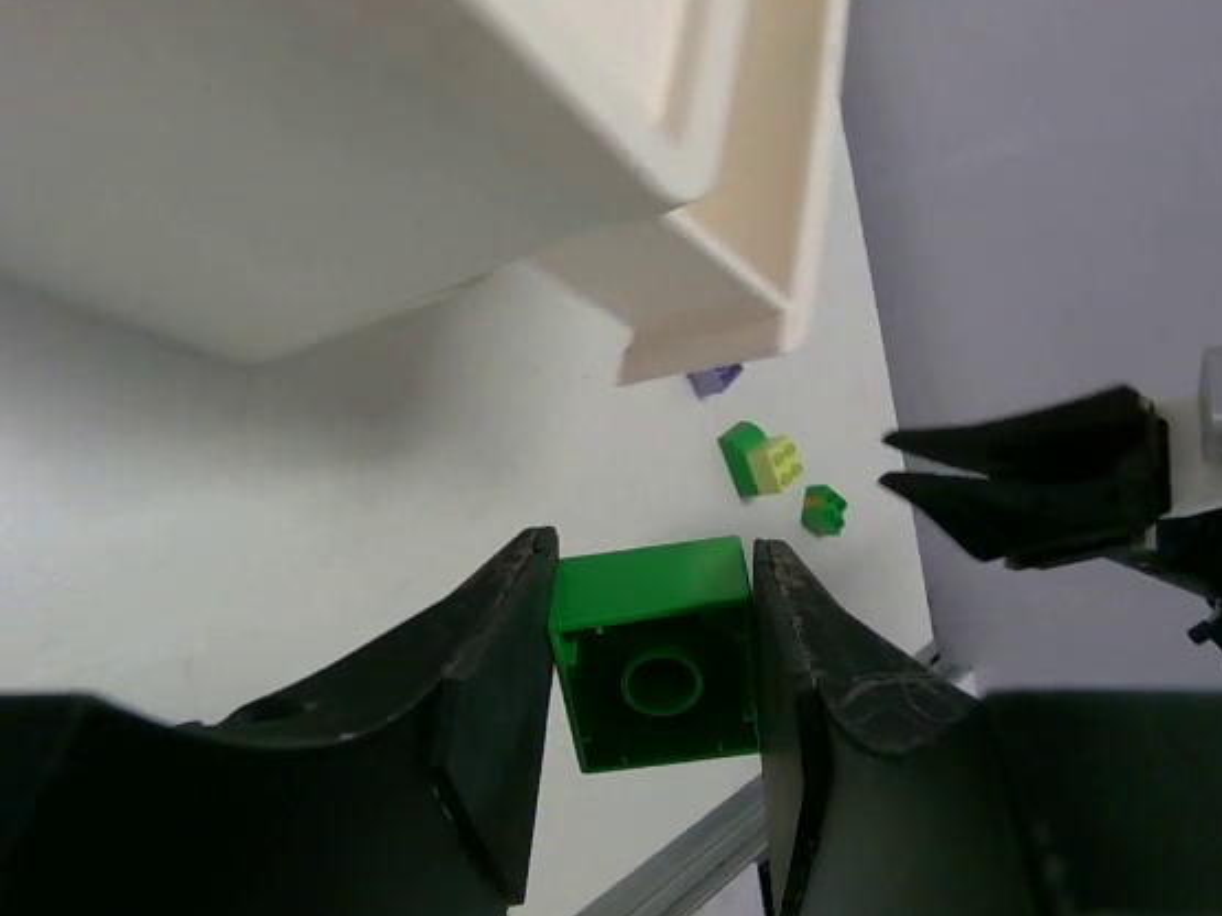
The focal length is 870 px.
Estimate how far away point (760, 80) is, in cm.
35.1
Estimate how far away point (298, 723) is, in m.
0.069
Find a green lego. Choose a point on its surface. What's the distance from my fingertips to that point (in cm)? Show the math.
Where the fingertips would meet: at (656, 555), depth ≈ 14.9 cm
Green lego: at (648, 624), depth ≈ 13.9 cm
Ahead = object depth - fingertip depth = 13.9 - 14.9 = -1.0 cm
Right of the fingertips ≈ -0.1 cm
Down from the fingertips ≈ 1.0 cm
Total distance = √(ahead² + right² + down²) = √((-1.0)² + (-0.1)² + 1.0²) = 1.4 cm
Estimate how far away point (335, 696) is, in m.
0.078
